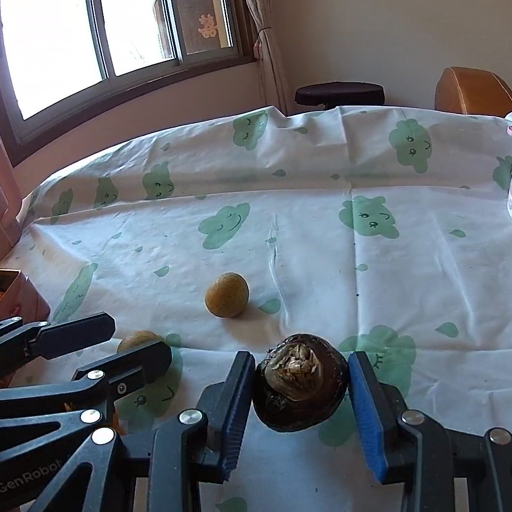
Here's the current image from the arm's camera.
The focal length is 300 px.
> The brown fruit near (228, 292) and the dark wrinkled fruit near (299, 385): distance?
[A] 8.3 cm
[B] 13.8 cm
[A] 8.3 cm
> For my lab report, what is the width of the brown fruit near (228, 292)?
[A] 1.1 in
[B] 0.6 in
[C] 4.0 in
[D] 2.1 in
[A] 1.1 in
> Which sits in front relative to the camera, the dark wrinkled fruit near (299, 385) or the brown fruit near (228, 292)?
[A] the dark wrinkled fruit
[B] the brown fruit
[A] the dark wrinkled fruit
